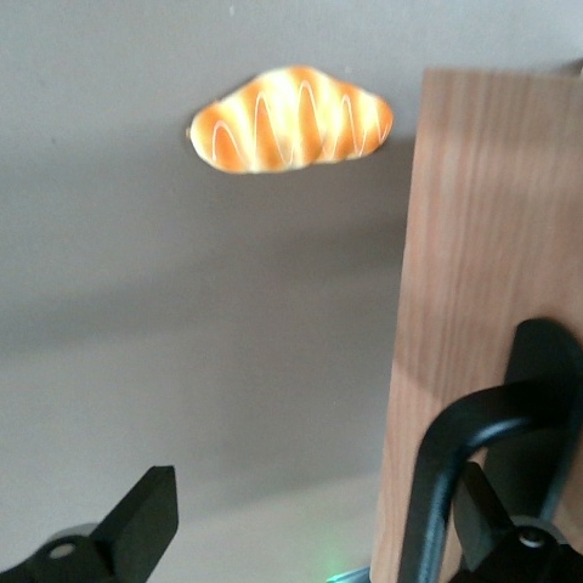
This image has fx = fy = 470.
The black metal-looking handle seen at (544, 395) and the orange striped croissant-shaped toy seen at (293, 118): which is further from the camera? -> orange striped croissant-shaped toy
